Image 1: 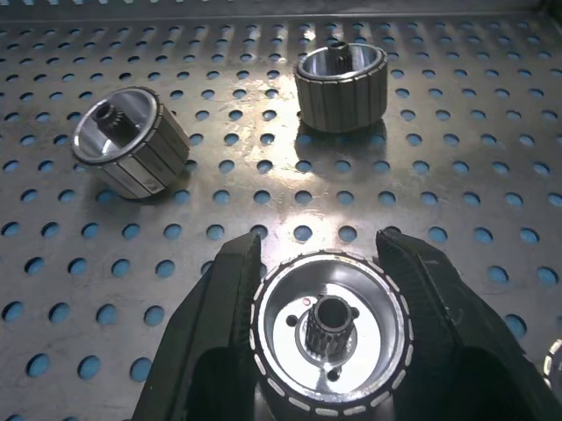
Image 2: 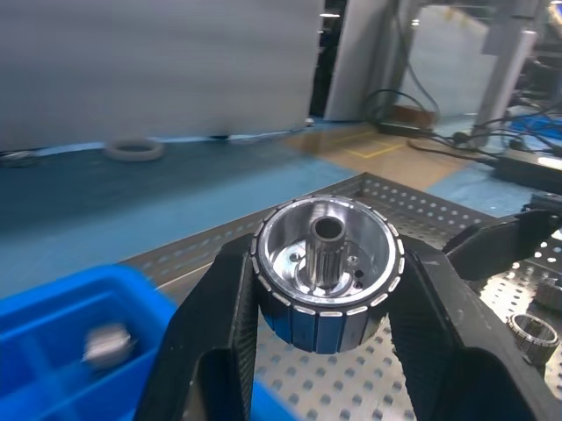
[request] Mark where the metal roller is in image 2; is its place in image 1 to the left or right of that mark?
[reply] Left.
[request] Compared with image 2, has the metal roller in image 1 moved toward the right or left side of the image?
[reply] Left.
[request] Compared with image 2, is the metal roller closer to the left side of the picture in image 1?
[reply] Yes.
